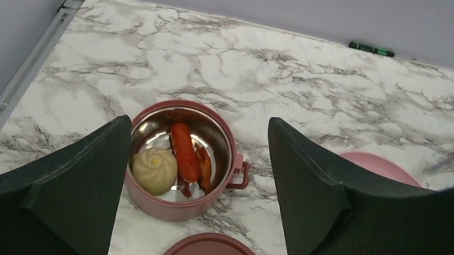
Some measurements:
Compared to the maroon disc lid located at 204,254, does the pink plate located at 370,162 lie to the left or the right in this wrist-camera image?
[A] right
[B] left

[A]

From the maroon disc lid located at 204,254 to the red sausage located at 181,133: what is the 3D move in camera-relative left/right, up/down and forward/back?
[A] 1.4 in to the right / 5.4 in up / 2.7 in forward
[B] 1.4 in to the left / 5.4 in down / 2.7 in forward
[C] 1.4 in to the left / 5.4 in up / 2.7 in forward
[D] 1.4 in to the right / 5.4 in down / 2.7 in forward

[C]

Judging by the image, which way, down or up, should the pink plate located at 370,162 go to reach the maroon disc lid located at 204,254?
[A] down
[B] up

[A]

